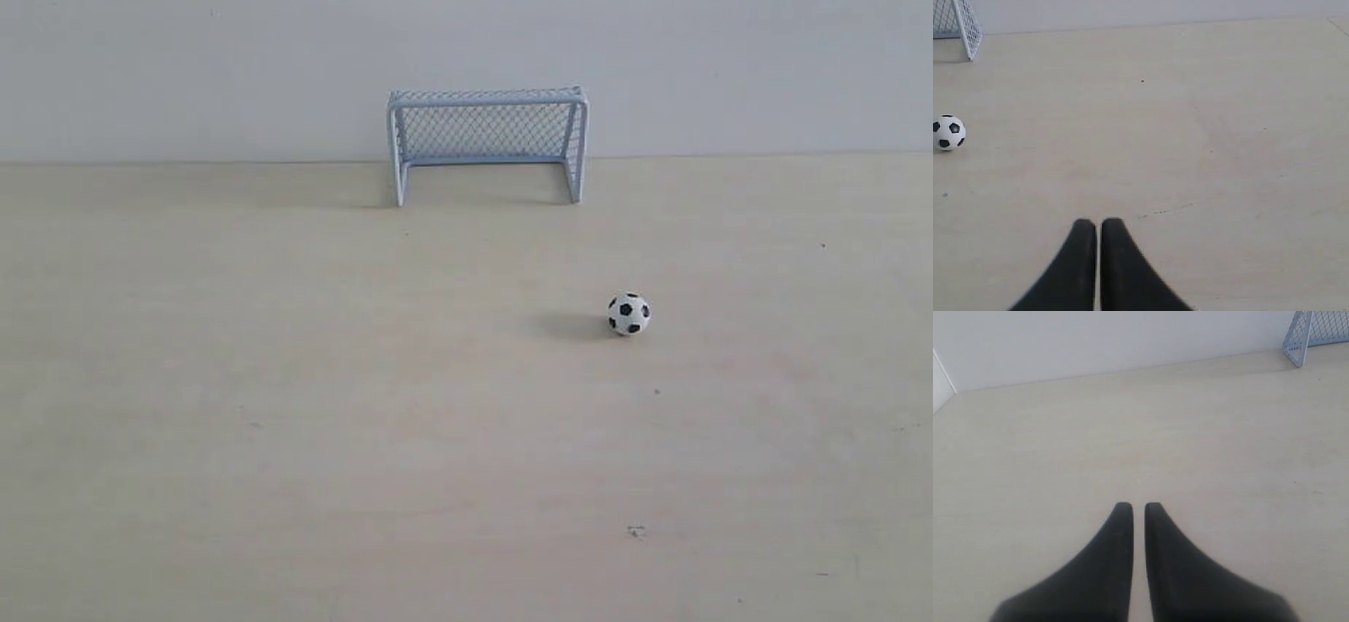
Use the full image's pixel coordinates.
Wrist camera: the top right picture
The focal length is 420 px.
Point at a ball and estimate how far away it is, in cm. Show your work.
Position in the image: (946, 133)
Edges: (938, 117), (955, 148)
Span in pixels = √((955 − 938)² + (148 − 117)²) = 35 px
Real span ≈ 3.4 cm
Distance = focal length × real span / span in pixels = 420 × 3.4 / 35 = 40.8 cm
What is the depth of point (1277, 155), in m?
0.403
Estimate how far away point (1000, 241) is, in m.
0.337
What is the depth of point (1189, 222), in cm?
34.3
